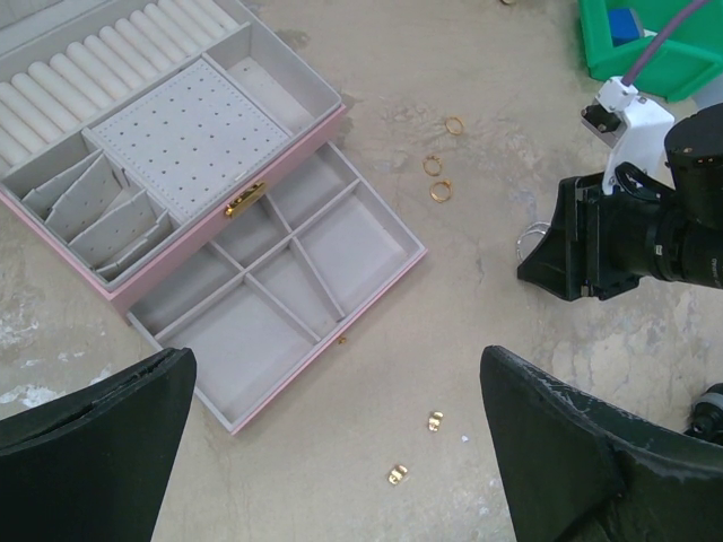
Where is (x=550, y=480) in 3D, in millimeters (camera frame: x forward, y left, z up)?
(94, -37, -41)

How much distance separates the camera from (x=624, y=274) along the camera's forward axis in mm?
383

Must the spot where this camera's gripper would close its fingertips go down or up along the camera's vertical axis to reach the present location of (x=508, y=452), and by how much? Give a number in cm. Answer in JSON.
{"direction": "down", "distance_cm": 1.9}

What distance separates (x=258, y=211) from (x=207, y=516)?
0.773 ft

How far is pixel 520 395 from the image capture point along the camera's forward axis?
112 mm

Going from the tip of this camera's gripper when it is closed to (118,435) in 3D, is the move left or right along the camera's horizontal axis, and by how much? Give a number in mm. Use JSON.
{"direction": "left", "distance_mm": 43}

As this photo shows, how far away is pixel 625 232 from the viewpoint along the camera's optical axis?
1.154 feet

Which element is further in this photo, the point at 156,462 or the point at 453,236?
the point at 453,236

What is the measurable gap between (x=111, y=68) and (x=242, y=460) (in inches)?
11.95

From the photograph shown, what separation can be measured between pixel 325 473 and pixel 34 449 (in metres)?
0.326

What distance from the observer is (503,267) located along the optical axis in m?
0.480

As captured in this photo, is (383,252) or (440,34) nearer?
(383,252)

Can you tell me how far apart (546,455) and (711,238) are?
283 millimetres

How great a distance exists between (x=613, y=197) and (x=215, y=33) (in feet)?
1.092

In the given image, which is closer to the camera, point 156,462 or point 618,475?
point 618,475

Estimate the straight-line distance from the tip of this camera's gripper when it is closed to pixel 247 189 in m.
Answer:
0.226

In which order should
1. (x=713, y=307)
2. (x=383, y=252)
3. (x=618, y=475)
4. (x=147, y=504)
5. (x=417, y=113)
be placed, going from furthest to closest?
(x=713, y=307) → (x=417, y=113) → (x=383, y=252) → (x=147, y=504) → (x=618, y=475)

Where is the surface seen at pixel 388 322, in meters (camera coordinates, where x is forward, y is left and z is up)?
(0.427, -0.023, -0.045)

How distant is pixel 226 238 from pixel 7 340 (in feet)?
0.554

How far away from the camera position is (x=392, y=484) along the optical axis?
385 millimetres

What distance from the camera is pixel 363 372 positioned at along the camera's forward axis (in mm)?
407

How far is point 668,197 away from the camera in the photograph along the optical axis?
33.9cm

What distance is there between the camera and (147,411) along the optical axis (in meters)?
0.114

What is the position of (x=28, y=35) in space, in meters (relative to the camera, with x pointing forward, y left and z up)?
(0.328, 0.227, 0.160)

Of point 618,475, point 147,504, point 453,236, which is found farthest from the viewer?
point 453,236

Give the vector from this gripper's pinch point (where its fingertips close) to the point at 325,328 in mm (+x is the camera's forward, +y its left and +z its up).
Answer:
(253, 22, -21)

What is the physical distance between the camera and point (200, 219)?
1.064ft
